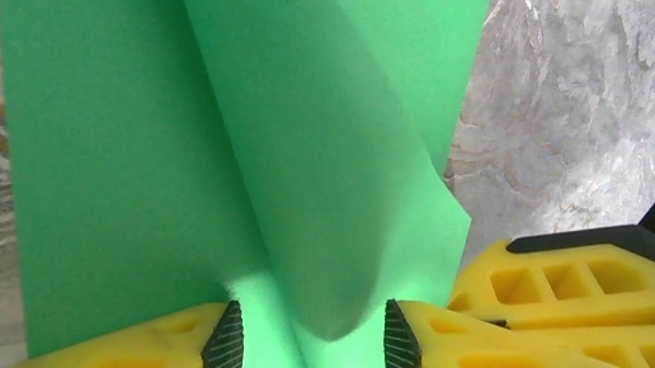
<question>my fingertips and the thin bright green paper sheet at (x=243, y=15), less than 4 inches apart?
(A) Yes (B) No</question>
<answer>A</answer>
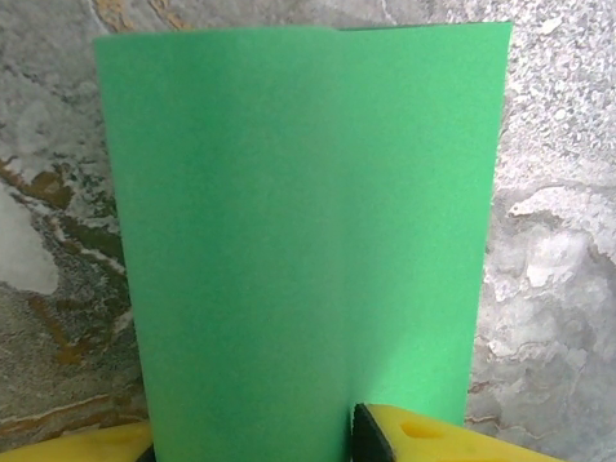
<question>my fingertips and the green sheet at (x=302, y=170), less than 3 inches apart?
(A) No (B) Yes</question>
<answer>B</answer>
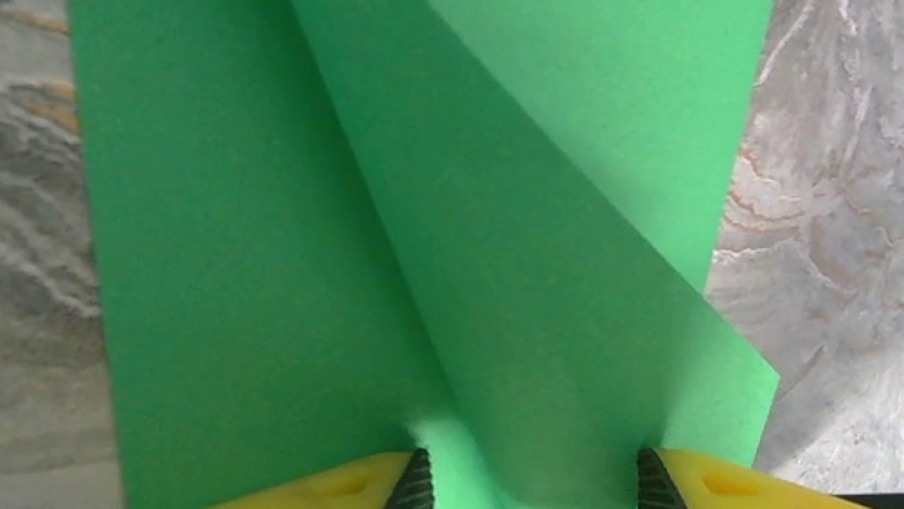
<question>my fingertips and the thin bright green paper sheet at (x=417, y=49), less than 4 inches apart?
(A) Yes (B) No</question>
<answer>A</answer>
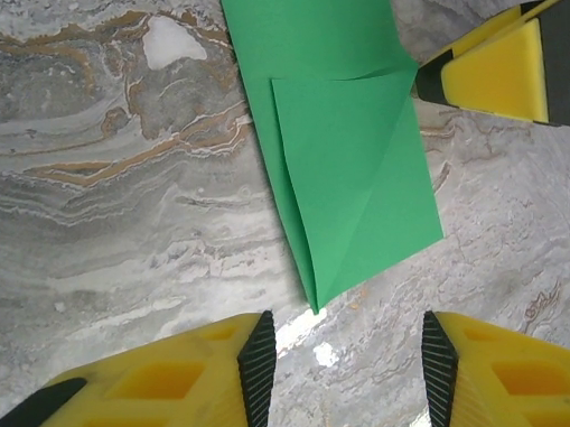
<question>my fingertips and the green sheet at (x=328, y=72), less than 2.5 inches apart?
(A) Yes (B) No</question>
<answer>B</answer>
